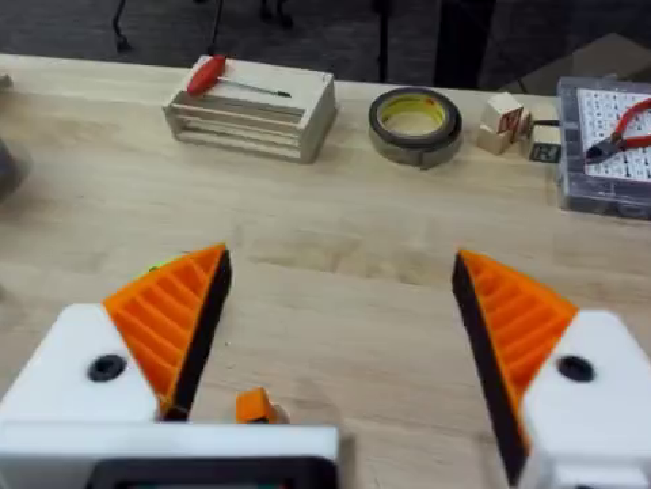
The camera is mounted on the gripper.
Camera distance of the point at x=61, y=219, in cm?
56.6 cm

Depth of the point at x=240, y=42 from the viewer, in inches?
93.3 in

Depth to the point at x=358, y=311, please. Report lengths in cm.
47.1 cm

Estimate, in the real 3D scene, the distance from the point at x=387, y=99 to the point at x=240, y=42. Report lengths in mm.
1982 mm

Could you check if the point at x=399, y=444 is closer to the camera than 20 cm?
no

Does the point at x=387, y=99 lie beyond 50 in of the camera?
no

